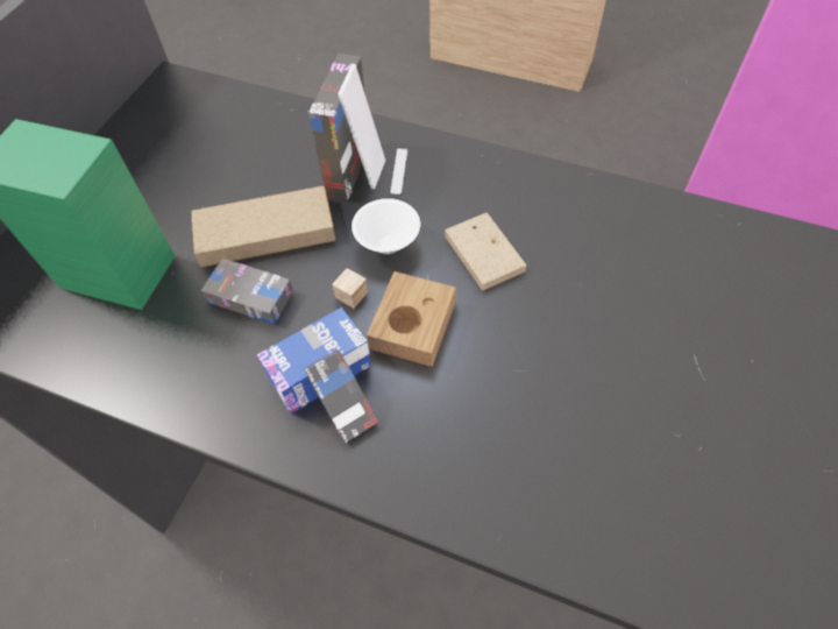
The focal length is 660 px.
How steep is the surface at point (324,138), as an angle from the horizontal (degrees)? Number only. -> 90
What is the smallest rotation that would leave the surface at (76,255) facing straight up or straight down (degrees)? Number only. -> 90
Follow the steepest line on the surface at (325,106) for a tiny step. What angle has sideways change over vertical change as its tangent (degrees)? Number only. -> 90
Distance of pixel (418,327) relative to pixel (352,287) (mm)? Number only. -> 94
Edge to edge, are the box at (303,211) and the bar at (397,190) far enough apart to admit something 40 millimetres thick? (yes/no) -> Yes
